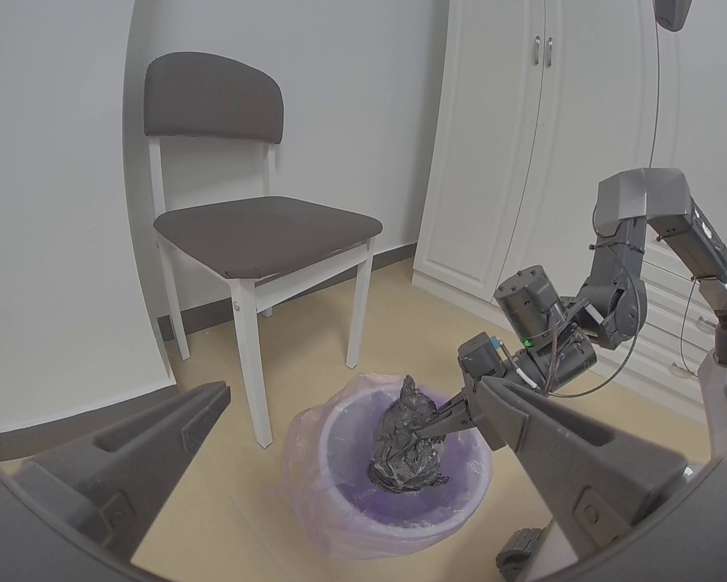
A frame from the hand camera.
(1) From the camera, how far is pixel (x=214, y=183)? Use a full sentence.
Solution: From the lens, pixel (x=214, y=183) is about 64.2 cm away.
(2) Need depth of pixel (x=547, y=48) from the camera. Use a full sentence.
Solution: Looking through the camera, pixel (x=547, y=48) is about 56.4 cm away.
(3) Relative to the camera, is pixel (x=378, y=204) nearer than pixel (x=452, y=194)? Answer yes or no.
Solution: no
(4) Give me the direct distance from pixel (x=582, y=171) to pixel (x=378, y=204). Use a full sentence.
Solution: In the real scene, pixel (x=582, y=171) and pixel (x=378, y=204) are separated by 84.7 cm, point to point.
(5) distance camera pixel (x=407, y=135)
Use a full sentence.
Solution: The picture puts pixel (x=407, y=135) at a depth of 114.8 cm.
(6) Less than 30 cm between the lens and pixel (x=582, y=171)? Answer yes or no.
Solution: no
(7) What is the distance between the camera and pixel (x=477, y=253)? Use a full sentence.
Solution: The scene depth at pixel (x=477, y=253) is 103.1 cm.
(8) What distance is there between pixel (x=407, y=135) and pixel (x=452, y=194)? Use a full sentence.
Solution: From pixel (x=407, y=135) to pixel (x=452, y=194) it is 40.3 cm.
